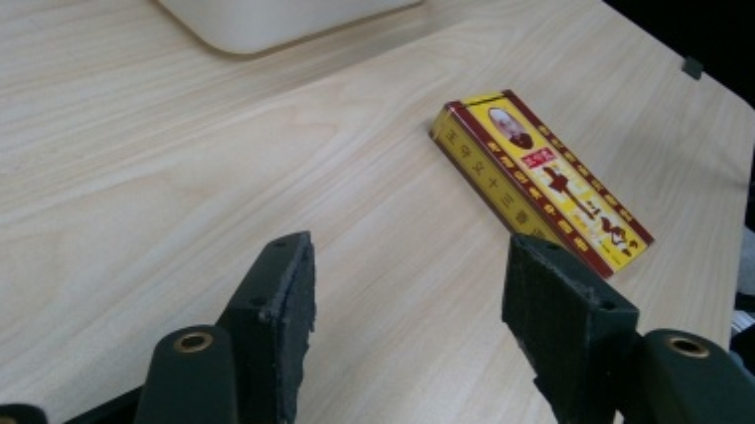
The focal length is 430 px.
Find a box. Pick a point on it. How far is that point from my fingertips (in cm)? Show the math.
Where the fingertips would meet: pixel (409, 267), depth ≈ 11.4 cm
Box: pixel (528, 176), depth ≈ 21.9 cm
Forward = object depth - fingertip depth = 21.9 - 11.4 = 10.5 cm
Right of the fingertips ≈ 7.0 cm
Down from the fingertips ≈ -4.0 cm
Straight-line distance = √(forward² + right² + down²) = √(10.5² + 7.0² + (-4.0)²) = 13.2 cm
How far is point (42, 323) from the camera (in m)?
0.13
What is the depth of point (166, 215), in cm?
16.9
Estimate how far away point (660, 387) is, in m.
0.06
